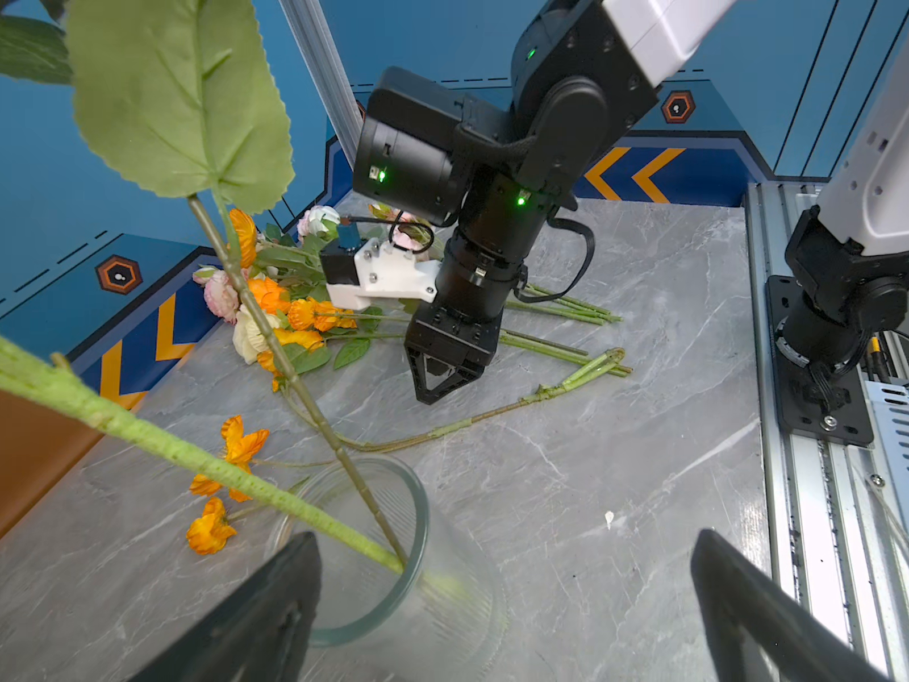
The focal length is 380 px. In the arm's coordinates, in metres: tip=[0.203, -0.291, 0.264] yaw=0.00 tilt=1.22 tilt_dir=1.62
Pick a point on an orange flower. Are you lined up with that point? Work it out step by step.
Orange flower: at (208, 531)
Where the gripper would land, going straight down: (553, 662)
Error right in the picture ~ -0.304 m
Error up in the picture ~ 0.092 m
Picture right, in the arm's axes = (cos(yaw), sin(yaw)) = (cos(0.00), sin(0.00)) = (1.000, 0.000)
Picture up, in the arm's axes = (-sin(yaw), cos(yaw)) = (0.000, 1.000)
Move = error right * picture right + error up * picture up = -0.304 * (1.000, 0.000) + 0.092 * (0.000, 1.000) = (-0.304, 0.092) m
New position = tip + move = (0.203, -0.291) + (-0.304, 0.092) = (-0.101, -0.199) m
Distance to move = sqrt((-0.304)**2 + 0.092**2) = 0.318 m
Lined up (within 0.02 m)? 0.318 >= 0.02, so no
